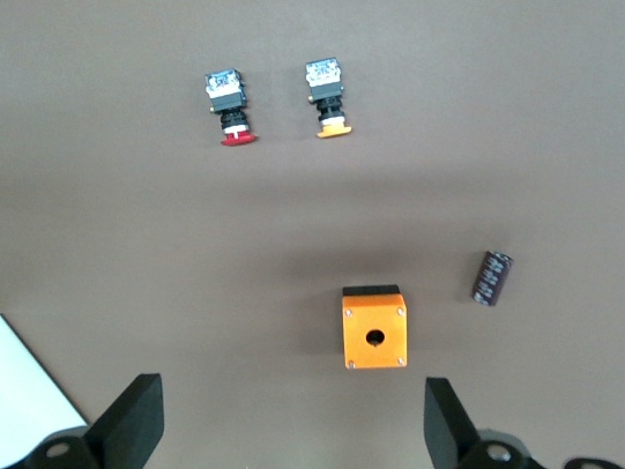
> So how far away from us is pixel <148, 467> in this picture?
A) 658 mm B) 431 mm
A
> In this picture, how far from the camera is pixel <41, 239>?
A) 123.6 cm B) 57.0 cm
B
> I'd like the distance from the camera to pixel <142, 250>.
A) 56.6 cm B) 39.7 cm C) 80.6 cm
A
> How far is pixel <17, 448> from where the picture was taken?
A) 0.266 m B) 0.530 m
B
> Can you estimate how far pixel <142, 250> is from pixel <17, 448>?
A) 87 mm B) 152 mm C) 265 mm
C
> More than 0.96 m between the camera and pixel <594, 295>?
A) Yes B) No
B
